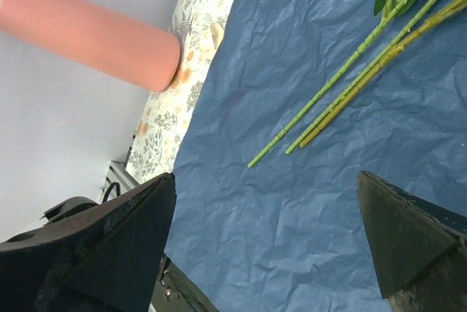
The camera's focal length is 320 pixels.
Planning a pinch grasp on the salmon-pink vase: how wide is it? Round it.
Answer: approximately 4 inches
